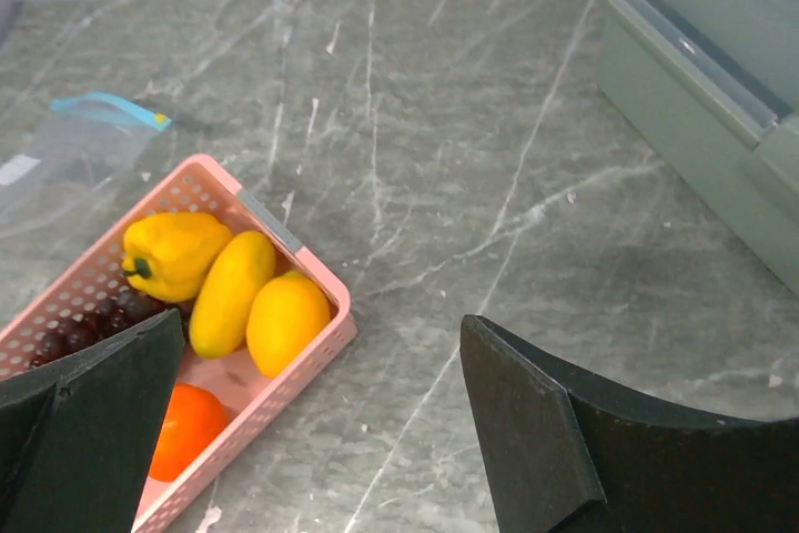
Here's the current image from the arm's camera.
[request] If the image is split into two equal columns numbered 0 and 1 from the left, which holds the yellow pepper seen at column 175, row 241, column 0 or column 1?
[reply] Column 0.
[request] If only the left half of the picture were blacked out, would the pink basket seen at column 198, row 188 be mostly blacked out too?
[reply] Yes.
